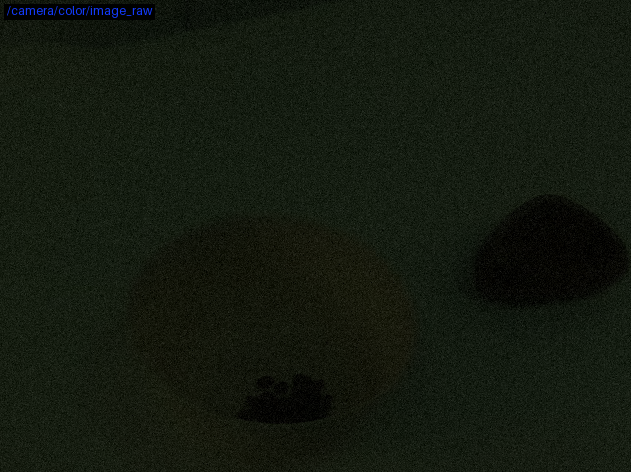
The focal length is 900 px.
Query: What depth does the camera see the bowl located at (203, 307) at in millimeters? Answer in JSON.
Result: {"result_mm": 507}
